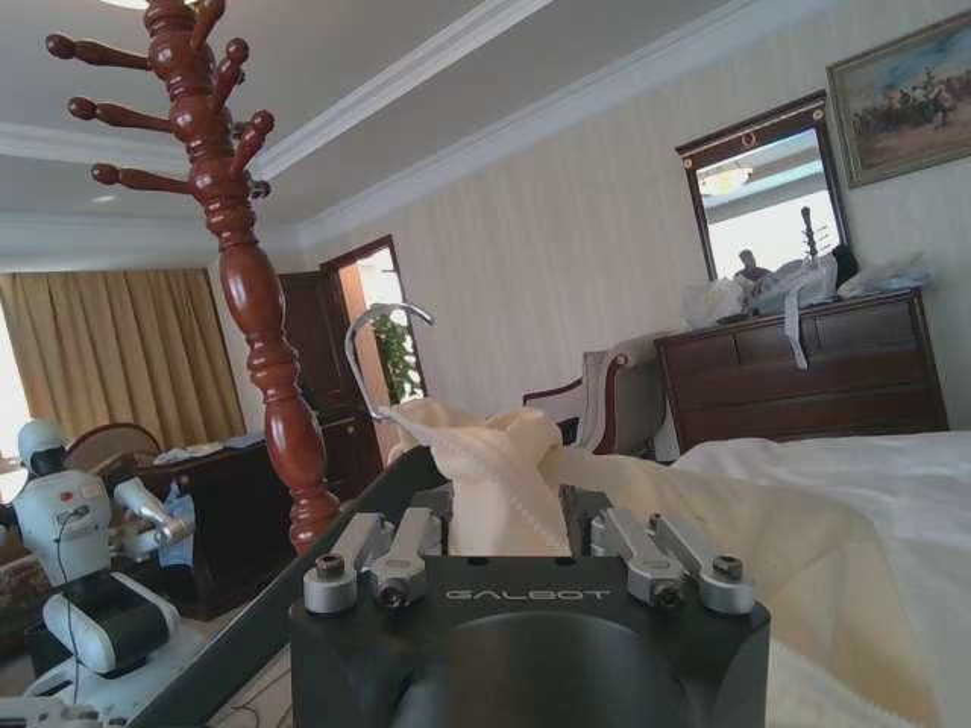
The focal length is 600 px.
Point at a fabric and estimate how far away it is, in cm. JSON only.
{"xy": [119, 345], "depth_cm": 460.0}
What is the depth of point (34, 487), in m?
2.095
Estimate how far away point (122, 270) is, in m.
4.682
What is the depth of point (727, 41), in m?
3.135
